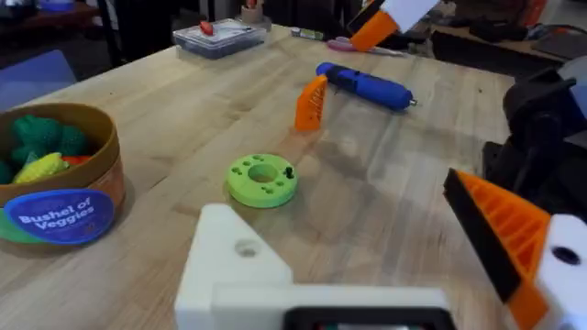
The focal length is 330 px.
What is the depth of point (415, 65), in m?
0.836
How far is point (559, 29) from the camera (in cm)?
188.1
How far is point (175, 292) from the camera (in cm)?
30.4
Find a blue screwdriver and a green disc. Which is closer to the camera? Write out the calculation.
Blue screwdriver: at (383, 92), depth: about 61.8 cm
Green disc: at (261, 177), depth: about 43.7 cm
Depths: 43.7 < 61.8
Closer to the camera: green disc
